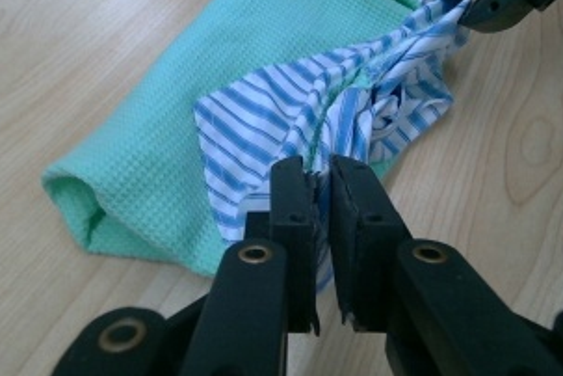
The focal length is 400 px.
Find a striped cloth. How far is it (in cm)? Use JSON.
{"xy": [350, 101], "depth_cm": 13.9}
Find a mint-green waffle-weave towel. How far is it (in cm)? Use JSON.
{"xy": [305, 4], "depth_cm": 19.2}
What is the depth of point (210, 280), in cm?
14.9
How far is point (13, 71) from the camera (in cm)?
20.6
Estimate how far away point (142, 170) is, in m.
0.143
